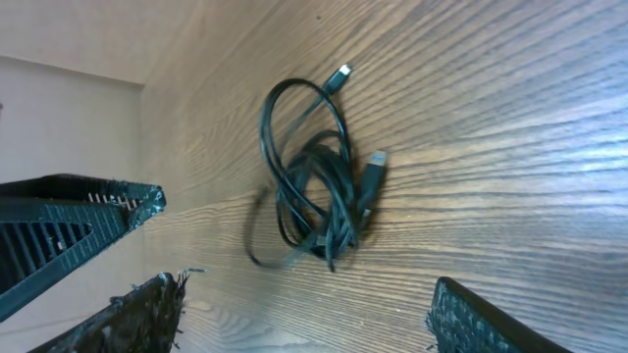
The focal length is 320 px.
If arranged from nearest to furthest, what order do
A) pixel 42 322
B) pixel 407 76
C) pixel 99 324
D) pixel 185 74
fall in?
pixel 99 324, pixel 407 76, pixel 185 74, pixel 42 322

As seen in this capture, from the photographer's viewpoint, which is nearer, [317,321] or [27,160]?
[317,321]

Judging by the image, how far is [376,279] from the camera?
0.840 feet

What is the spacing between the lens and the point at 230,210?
1.518 ft

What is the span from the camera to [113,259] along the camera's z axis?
0.84 metres

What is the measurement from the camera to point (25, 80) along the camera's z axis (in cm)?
76.8

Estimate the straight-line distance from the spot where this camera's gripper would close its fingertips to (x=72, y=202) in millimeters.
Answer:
132

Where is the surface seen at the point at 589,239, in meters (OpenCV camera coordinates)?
(0.137, 0.032, 0.155)

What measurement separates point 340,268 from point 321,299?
0.05 m

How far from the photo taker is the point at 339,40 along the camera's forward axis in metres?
0.29

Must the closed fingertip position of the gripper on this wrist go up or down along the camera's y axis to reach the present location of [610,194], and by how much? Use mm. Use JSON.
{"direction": "up", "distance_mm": 25}

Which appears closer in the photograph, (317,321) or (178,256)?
(317,321)

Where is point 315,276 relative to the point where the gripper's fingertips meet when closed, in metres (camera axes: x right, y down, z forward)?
(0.004, 0.065, 0.220)

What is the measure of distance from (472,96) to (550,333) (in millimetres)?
139

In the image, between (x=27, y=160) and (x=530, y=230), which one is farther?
(x=27, y=160)

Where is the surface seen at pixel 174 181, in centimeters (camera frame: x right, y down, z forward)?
(-28.9, 1.5, 67.1)

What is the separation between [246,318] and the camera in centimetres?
42.2

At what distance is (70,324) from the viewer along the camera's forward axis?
2.465 ft

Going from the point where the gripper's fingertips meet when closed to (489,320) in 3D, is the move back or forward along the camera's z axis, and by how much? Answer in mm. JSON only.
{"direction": "back", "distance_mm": 28}

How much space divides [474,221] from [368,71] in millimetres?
143

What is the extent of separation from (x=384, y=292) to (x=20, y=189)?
0.26 metres

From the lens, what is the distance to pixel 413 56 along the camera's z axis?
0.758 ft

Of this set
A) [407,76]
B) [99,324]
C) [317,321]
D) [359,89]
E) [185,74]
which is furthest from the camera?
[185,74]

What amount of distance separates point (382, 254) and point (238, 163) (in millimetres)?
258

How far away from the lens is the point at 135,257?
0.88 metres

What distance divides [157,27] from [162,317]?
0.72m

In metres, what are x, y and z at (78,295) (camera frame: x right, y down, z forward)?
(-0.571, 0.297, 0.773)
